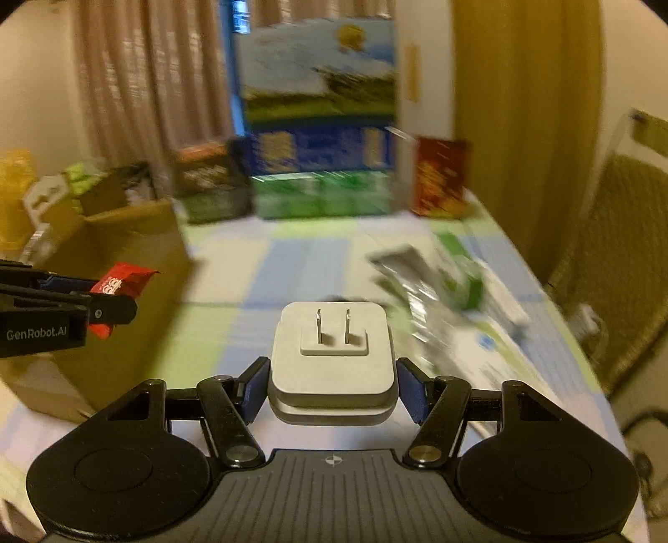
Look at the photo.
> Which one is physically more compact, the white plug adapter or the red box located at (x=441, y=178)?
The white plug adapter.
> With the green-and-white box located at (x=464, y=272) as the reference, is the dark box located at (x=209, y=184) to its left or right in the image?
Left.
> The red box located at (x=441, y=178): which way does the dark box located at (x=209, y=184) have to move to get there, right or left?
Right.
> In camera depth, does carrying the white plug adapter to the green-and-white box located at (x=464, y=272) take it farther from the lens or closer to the lens?
Farther.
> If the robot picked up the white plug adapter and carried it over to the dark box located at (x=209, y=184), would it move up or down in the image?
Up.
> In this photo, which way must the green-and-white box located at (x=464, y=272) travel vertically to reach the white plug adapter: up or down?
Down.
> Toward the green-and-white box located at (x=464, y=272), does the red box located at (x=441, y=178) need to move up or down in the image?
Down.
> Which is it for the green-and-white box located at (x=464, y=272) to reach the dark box located at (x=209, y=184): farther from the camera, or closer to it?
Farther.
